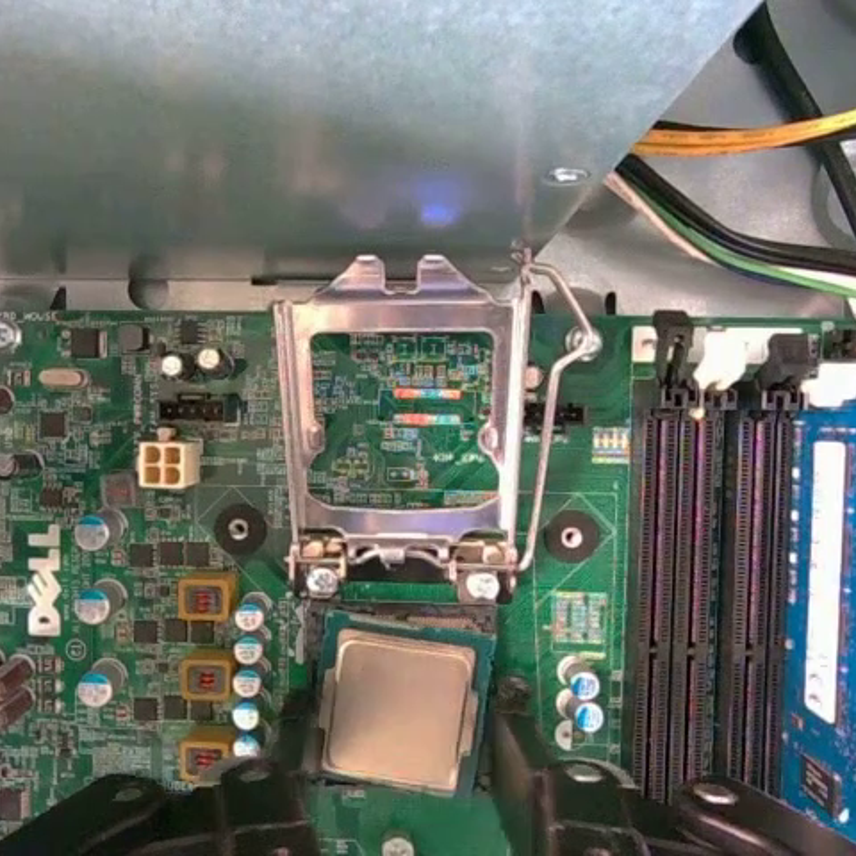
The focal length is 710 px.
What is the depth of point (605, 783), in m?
0.107
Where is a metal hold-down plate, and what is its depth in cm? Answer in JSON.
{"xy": [334, 535], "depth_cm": 15.7}
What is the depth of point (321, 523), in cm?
15.5
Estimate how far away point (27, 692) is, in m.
0.165
